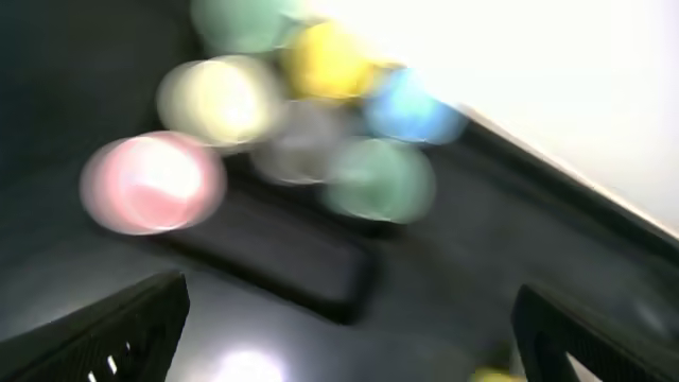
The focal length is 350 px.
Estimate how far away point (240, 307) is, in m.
0.345
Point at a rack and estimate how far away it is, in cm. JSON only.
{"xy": [286, 249], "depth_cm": 37.0}
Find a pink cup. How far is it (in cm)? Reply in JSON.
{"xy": [154, 183], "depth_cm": 27.0}
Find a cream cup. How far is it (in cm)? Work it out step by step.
Position in the image: (216, 101)
Opposite edges: (213, 58), (229, 146)
Apparent size = sqrt((229 - 213)**2 + (146 - 58)**2) = 89 px
Physical size ~ 7.6 cm
Depth = focal length * physical size / apparent size = 350 * 7.6 / 89 = 29.9 cm
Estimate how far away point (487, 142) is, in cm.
42.5
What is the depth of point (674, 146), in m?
0.336
